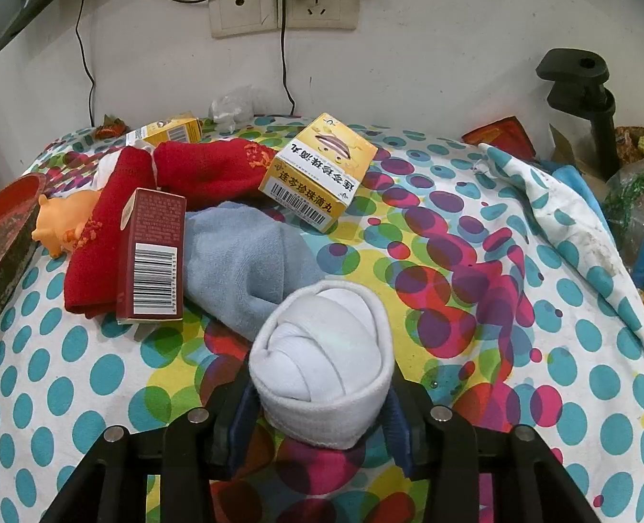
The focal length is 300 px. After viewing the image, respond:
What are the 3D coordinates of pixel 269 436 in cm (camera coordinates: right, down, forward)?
(-2.1, 6.9, 10.1)

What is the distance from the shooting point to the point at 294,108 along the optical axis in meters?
0.320

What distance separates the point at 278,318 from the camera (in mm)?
97

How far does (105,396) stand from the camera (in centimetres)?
10.6

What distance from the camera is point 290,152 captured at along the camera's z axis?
0.160 meters

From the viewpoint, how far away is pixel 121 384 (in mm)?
112

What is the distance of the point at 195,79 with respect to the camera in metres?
0.305

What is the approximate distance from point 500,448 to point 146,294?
0.464 ft

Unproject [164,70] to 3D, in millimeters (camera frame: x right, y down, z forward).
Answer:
(-210, -266, 296)

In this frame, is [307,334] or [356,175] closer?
[307,334]

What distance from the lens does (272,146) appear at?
0.889ft

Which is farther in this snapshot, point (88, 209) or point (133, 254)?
point (88, 209)

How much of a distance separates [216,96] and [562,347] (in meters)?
0.428

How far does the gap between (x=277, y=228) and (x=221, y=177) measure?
0.092 metres

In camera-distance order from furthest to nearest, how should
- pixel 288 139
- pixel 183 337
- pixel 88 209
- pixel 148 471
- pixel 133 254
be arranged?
1. pixel 288 139
2. pixel 88 209
3. pixel 183 337
4. pixel 133 254
5. pixel 148 471

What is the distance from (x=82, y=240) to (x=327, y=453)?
0.154m

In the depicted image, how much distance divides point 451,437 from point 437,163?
248 mm

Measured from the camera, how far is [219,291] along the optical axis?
0.378 feet

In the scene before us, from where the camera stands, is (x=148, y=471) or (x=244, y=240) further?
(x=244, y=240)

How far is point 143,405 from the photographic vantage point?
0.106 metres

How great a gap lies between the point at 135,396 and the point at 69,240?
0.124 meters

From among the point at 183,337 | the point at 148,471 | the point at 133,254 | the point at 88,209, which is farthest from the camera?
the point at 88,209

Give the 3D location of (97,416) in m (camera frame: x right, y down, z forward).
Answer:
(-0.111, 0.074, 0.098)
